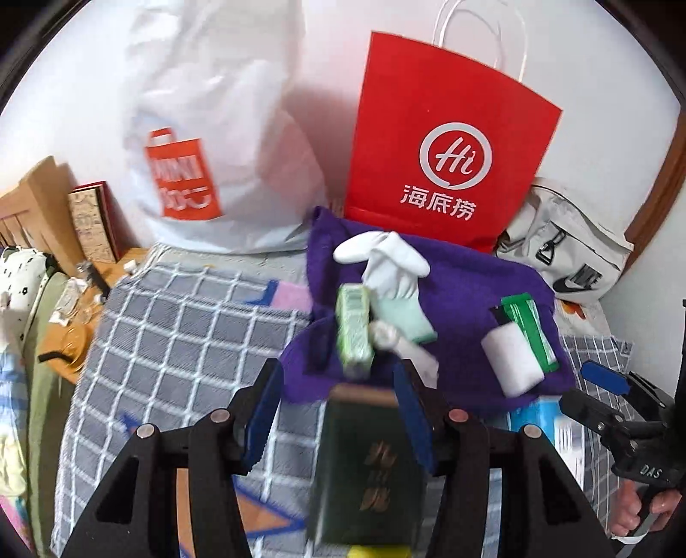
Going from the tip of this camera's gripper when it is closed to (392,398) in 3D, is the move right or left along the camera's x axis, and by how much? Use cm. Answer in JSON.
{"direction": "right", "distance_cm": 4.0}

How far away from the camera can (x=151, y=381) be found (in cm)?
20.8

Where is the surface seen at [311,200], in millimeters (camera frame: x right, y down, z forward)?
(-31, -112, 288)

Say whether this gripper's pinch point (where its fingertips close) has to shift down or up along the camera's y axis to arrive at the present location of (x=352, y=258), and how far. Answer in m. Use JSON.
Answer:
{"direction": "up", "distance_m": 0.074}

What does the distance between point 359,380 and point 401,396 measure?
133 mm

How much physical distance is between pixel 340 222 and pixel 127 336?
0.946ft

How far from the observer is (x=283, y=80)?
0.491ft

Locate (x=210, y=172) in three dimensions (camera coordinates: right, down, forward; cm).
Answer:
(-11.1, -10.9, 19.0)

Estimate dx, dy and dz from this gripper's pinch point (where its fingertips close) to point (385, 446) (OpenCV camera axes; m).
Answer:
(0.032, 0.066, 0.027)

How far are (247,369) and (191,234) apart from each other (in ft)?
0.567

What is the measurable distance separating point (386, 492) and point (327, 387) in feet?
0.317

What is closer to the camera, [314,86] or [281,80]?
[281,80]

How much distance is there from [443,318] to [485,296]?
0.295 feet

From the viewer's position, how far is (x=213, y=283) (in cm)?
28.4

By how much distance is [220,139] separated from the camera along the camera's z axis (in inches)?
6.59

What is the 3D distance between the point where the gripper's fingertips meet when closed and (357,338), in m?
0.079

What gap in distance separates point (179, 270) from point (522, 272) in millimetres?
480

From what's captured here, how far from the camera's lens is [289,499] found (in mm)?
172

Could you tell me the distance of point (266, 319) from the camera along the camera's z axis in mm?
271

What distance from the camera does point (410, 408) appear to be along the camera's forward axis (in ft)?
0.297

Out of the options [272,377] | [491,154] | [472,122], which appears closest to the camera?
[272,377]

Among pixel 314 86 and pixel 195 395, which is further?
pixel 314 86

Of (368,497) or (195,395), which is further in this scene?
(195,395)

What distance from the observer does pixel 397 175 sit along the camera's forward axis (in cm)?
27.3

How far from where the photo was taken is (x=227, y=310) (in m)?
0.269

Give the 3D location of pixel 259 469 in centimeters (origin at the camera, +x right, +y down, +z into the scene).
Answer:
(-6.8, 14.6, 18.4)

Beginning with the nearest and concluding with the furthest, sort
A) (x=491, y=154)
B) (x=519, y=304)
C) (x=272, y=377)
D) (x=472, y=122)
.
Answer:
(x=272, y=377)
(x=472, y=122)
(x=491, y=154)
(x=519, y=304)
